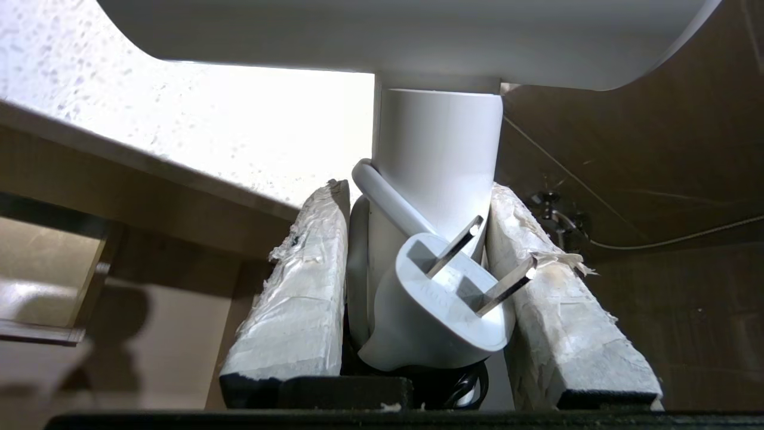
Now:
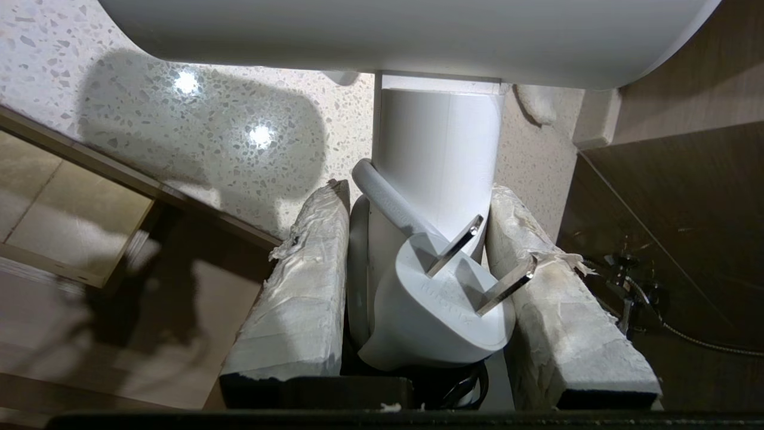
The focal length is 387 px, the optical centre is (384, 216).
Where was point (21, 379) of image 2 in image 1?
out of view
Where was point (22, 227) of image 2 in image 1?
out of view
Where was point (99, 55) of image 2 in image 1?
[78, 55]
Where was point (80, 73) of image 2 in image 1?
[65, 71]
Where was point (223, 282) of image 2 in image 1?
[193, 301]
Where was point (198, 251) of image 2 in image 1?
[162, 275]
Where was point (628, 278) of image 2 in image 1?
[555, 211]
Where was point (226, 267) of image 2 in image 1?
[193, 286]
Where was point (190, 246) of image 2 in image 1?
[153, 272]
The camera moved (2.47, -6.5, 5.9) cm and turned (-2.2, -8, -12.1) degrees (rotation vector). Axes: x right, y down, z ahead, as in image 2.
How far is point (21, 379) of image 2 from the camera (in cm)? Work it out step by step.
Match in image 1: out of view, so can't triangulate
Depth by eye ≈ 59.7 cm
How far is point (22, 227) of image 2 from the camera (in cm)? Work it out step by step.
Match in image 1: out of view, so can't triangulate
Depth by eye ≈ 61.2 cm
